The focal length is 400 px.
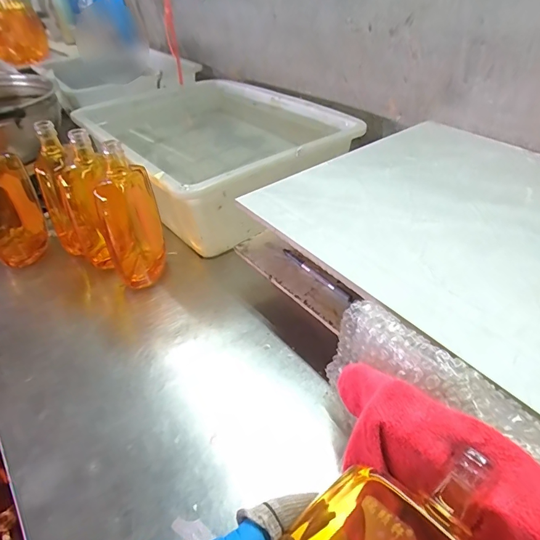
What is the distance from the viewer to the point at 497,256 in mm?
399

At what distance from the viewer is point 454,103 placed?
0.65 metres

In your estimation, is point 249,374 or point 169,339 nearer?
point 249,374

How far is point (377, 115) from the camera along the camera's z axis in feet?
2.58

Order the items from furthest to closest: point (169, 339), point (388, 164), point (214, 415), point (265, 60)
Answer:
1. point (265, 60)
2. point (388, 164)
3. point (169, 339)
4. point (214, 415)

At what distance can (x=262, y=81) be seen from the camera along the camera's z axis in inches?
41.06

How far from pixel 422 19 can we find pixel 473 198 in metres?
0.35

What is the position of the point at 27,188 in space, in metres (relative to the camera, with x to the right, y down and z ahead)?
(-0.444, -0.150, 0.724)

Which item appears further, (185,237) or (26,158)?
(26,158)

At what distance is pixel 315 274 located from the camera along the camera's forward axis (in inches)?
19.19

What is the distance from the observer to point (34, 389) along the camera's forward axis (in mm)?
443

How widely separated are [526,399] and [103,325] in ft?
1.54

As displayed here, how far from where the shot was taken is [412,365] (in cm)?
29.3

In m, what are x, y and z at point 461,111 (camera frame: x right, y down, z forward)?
(0.314, -0.260, 0.649)

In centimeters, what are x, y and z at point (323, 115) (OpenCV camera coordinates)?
(11.0, -31.5, 80.8)

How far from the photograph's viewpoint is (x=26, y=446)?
1.275ft

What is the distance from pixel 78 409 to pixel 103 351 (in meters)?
0.08

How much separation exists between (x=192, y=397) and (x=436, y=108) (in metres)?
0.61

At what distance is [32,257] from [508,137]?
0.79m

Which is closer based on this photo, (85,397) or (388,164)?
(85,397)

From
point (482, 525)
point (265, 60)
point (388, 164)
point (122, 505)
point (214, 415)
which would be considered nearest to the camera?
point (482, 525)

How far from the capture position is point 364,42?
2.428 feet

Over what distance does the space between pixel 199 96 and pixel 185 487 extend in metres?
0.94
